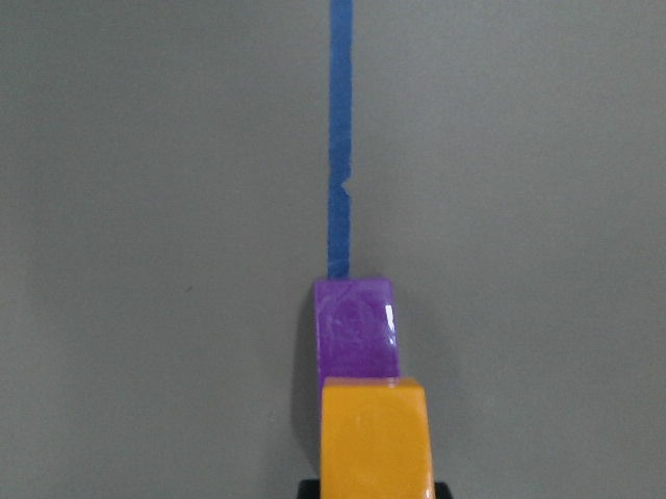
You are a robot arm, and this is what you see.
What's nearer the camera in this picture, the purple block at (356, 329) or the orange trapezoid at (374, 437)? the orange trapezoid
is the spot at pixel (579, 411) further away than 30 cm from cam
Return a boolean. false
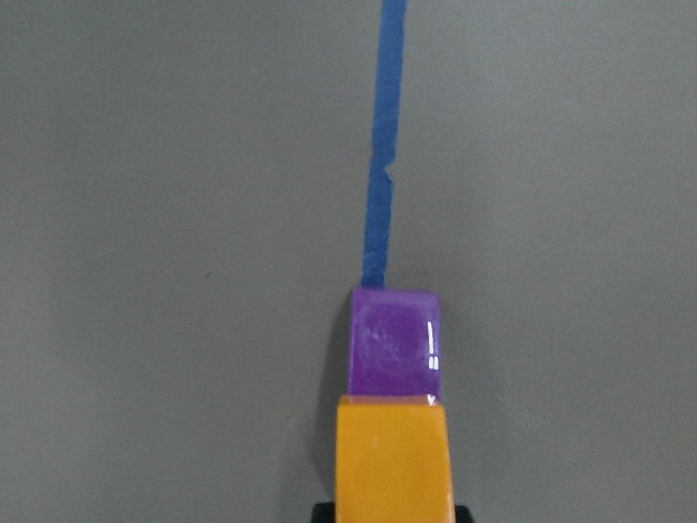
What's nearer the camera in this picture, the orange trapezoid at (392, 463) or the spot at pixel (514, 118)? the orange trapezoid at (392, 463)
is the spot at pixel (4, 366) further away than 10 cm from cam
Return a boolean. true
